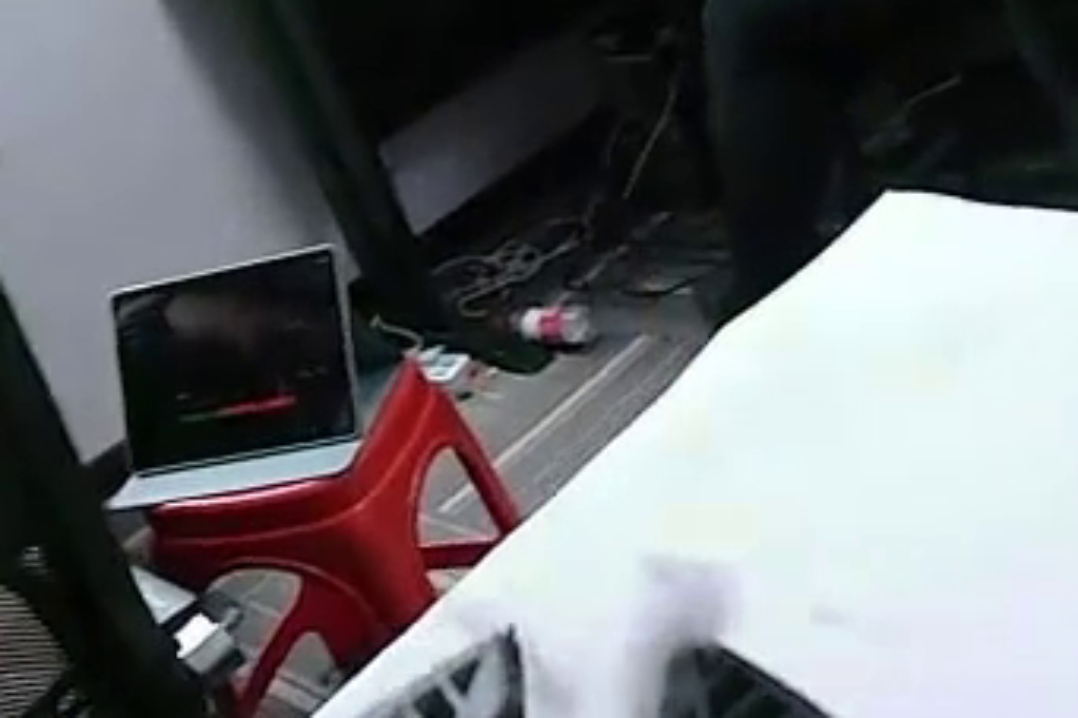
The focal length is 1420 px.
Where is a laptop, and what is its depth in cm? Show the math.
Position in the image: (245, 393)
Edges: (210, 272), (247, 487)
Size in pixels = √((247 - 210)² + (487 - 272)²) = 218 px
True size ≈ 22.1 cm
Distance from the camera = focal length · true size / size in pixels = 1420 · 22.1 / 218 = 144.0 cm
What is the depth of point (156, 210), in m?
2.23
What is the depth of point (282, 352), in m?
1.39
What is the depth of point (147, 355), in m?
1.42
